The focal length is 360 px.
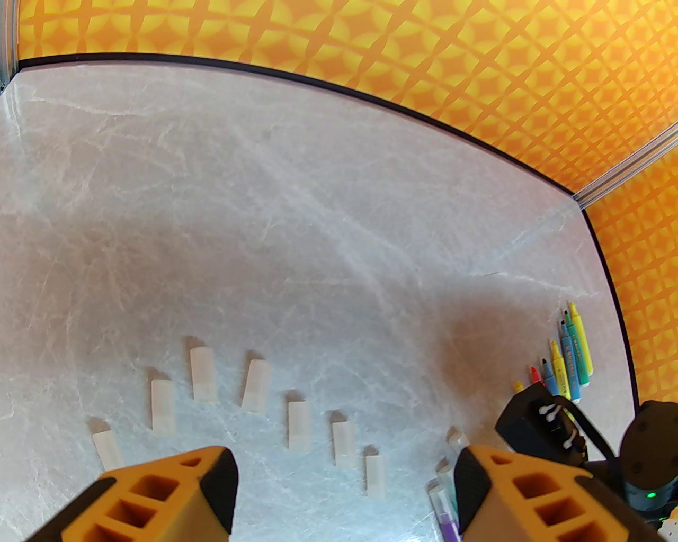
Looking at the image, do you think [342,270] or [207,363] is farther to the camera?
[342,270]

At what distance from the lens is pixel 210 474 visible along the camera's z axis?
71 millimetres

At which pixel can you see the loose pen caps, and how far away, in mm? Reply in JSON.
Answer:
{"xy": [299, 431], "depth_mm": 234}

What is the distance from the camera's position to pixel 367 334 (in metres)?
0.291

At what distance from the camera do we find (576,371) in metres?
0.400

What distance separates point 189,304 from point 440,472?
0.811ft

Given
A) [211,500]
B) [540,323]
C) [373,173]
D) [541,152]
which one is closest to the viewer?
[211,500]

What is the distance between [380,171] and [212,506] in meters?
0.366

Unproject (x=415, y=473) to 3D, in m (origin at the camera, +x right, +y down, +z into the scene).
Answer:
(0.065, 0.157, 0.260)

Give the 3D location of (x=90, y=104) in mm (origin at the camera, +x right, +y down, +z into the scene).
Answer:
(-247, -181, 248)

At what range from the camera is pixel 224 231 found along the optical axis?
269mm

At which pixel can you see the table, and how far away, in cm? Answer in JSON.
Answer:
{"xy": [264, 159], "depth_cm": 31.3}

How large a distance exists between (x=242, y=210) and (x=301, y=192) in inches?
2.42

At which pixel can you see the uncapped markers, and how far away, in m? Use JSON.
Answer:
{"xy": [569, 360], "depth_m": 0.409}

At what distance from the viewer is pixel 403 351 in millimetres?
301

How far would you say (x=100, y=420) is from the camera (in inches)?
6.92

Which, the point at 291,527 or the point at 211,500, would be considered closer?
the point at 211,500

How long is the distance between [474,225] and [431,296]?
0.144m

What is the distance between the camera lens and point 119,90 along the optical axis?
0.881 ft

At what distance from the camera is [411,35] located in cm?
35.5
